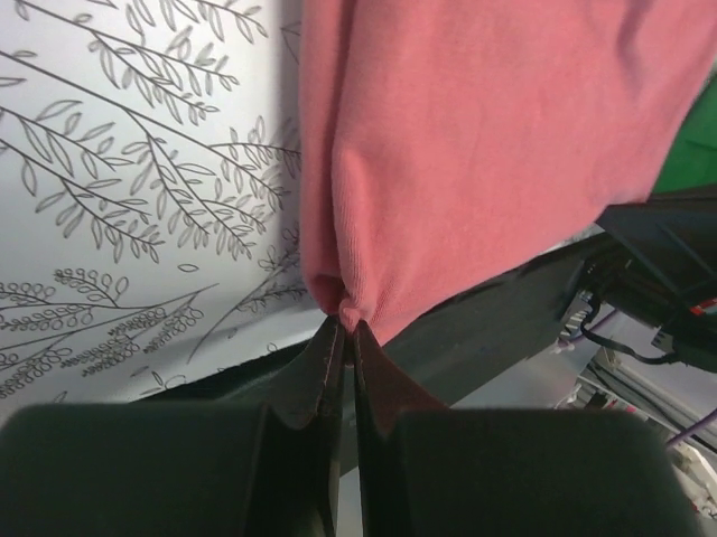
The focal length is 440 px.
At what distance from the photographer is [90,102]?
85 millimetres

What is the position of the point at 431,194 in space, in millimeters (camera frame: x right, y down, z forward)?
(28, -27, 149)

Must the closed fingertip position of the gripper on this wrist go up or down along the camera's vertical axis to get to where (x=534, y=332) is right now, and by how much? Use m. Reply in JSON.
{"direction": "down", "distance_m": 0.038}

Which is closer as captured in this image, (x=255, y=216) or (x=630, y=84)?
(x=255, y=216)

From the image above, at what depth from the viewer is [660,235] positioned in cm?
27.2

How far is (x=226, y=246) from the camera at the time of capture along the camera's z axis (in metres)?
0.126

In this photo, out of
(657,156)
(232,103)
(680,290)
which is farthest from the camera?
(680,290)

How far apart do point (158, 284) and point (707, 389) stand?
813mm

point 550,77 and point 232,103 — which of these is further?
point 550,77

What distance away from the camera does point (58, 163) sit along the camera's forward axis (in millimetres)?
88

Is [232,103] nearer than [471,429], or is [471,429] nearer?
[471,429]

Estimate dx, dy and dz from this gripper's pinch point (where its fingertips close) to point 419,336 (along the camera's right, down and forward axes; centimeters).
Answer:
(4.1, 1.8, 9.8)

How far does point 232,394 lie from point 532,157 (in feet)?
0.513

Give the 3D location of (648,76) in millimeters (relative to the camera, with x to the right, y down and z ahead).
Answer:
(147, -96, 213)

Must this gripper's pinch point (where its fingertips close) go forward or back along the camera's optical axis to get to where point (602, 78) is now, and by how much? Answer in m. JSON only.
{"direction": "forward", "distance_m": 0.042}

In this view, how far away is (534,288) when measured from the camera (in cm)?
33.5

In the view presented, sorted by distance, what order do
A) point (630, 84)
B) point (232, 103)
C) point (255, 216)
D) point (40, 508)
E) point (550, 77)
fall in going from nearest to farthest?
point (40, 508) < point (232, 103) < point (255, 216) < point (550, 77) < point (630, 84)

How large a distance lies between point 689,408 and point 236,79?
825 millimetres

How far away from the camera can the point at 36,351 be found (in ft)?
0.347

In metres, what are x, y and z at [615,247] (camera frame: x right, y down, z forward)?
(0.255, -0.024, 0.418)

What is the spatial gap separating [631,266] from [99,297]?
0.469 meters

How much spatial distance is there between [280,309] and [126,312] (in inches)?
2.10

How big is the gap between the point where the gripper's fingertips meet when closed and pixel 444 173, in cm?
6.2

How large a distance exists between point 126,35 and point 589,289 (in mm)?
437

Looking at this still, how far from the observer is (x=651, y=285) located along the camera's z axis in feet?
1.357

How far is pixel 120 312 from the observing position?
0.378 ft

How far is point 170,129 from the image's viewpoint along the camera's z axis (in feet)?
0.322
